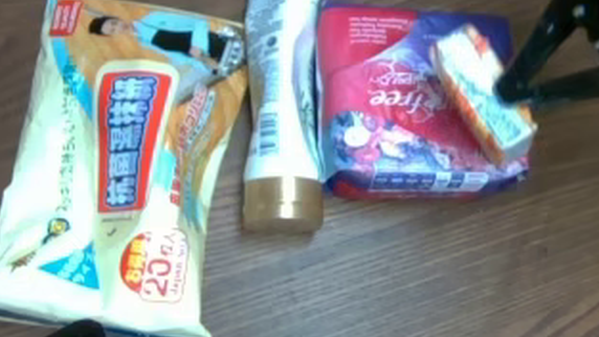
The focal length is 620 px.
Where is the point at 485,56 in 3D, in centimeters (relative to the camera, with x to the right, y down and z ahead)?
(10.9, -6.6, 35.1)

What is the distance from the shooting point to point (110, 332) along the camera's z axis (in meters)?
0.365

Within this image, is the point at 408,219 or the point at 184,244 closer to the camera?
the point at 184,244

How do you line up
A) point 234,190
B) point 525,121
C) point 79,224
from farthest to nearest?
point 234,190, point 79,224, point 525,121

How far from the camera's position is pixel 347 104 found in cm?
38.0

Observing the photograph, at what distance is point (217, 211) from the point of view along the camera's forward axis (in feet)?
1.348

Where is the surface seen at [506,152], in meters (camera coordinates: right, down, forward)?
(0.120, -0.009, 0.350)

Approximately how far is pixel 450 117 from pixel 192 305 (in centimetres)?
18.4

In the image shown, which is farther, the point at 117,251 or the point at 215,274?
the point at 215,274

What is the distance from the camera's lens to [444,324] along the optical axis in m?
0.399

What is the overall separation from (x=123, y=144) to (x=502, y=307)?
257mm

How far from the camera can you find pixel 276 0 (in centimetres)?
40.4

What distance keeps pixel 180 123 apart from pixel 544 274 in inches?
10.17

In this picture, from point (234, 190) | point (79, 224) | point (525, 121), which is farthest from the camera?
point (234, 190)

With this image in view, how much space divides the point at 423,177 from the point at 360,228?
63 millimetres

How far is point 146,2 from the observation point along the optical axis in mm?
453

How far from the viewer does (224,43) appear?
41.9cm

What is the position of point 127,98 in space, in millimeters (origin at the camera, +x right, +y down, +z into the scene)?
(-97, -41, 386)

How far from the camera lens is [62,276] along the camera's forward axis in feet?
1.178

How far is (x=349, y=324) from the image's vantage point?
0.395 m

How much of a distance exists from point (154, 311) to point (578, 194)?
0.296 m

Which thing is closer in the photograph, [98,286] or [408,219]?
[98,286]

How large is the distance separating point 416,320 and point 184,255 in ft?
0.491
